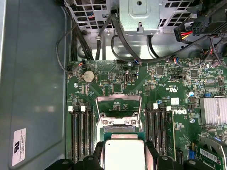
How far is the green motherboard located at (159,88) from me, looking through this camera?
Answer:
0.239 m
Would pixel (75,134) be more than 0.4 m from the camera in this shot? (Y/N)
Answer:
N
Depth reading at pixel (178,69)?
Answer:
0.242 m
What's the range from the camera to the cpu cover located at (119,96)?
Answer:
0.233 m
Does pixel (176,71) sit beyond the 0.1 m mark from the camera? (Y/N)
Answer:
Y
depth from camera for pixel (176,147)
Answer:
0.227 m
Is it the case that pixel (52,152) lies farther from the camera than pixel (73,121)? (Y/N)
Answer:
N
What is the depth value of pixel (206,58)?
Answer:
0.231 m
